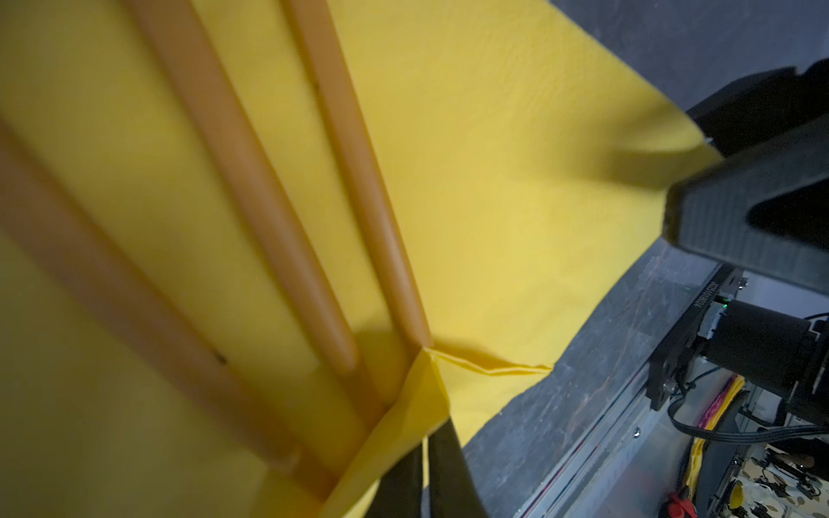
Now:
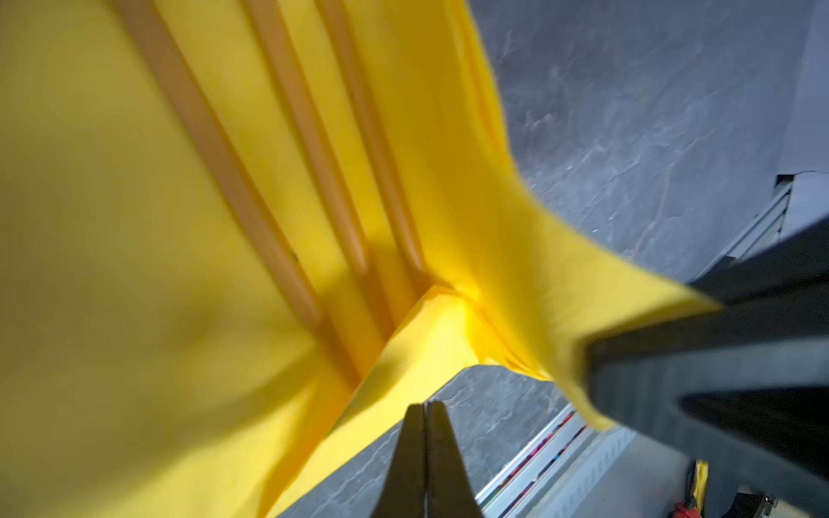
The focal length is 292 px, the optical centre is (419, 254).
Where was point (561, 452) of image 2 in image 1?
[572, 478]
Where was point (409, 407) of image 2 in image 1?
moved
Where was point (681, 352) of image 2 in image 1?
moved
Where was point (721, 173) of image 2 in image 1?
hidden
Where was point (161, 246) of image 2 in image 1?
out of view
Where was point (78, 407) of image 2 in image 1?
out of view
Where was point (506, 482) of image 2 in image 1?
out of view
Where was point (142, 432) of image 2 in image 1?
out of view
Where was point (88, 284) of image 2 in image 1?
out of view
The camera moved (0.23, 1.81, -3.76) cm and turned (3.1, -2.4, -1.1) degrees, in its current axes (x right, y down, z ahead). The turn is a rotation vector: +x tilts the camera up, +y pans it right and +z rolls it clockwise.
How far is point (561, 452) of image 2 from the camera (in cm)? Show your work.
Match in image 1: (572, 478)
Lens distortion: small, but non-square pixels can throw off triangulation
Estimated depth ≈ 23.6 cm
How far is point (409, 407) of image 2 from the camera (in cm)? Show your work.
Match in image 1: it moved, so can't triangulate
Estimated depth ≈ 9.0 cm
